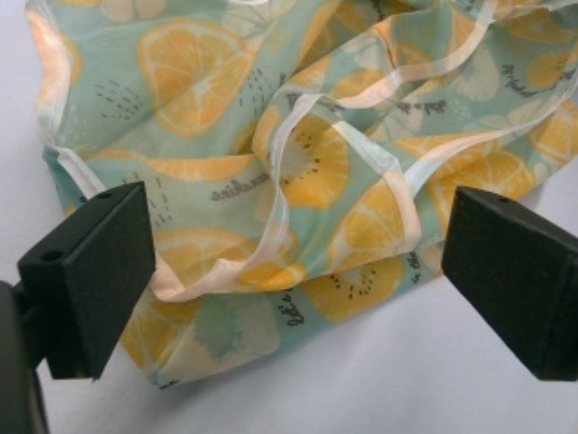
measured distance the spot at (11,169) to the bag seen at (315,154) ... 0.122 m
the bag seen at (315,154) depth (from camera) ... 0.136 m
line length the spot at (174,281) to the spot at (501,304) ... 0.085 m
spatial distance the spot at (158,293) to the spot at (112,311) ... 0.032 m
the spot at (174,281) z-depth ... 0.115 m
